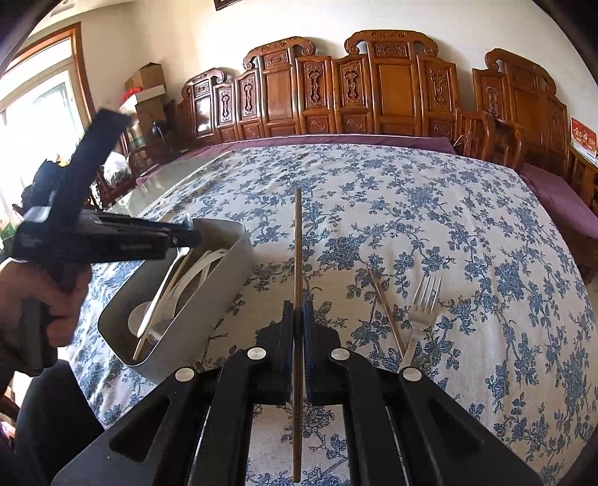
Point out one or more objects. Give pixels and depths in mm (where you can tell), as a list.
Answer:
- dark chopstick (298, 243)
- bin (209, 303): 216 mm
- fork (422, 314): 196 mm
- floral cloth (467, 243): 253 mm

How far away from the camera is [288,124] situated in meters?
1.28

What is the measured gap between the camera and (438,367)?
0.15 m

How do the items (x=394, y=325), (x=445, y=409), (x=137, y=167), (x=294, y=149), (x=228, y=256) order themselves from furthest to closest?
1. (x=137, y=167)
2. (x=294, y=149)
3. (x=228, y=256)
4. (x=394, y=325)
5. (x=445, y=409)

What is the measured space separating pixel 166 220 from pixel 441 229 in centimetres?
52.3

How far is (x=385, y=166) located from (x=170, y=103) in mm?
2147

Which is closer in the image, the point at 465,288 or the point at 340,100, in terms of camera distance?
the point at 465,288

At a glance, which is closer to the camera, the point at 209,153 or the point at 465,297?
the point at 465,297

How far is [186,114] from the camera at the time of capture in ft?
5.14

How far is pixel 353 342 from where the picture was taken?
19.4 centimetres

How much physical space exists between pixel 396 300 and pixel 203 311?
195mm

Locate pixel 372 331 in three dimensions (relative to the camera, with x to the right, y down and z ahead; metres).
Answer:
(0.070, 0.073, 0.198)

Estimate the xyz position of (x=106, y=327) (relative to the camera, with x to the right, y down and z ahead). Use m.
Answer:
(-0.226, 0.088, 0.191)

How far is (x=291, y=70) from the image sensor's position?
1.08 metres

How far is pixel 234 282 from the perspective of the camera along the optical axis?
25.1cm

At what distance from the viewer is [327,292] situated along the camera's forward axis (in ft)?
0.80

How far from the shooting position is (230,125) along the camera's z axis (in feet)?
4.77

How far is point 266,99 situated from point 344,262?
4.682 ft
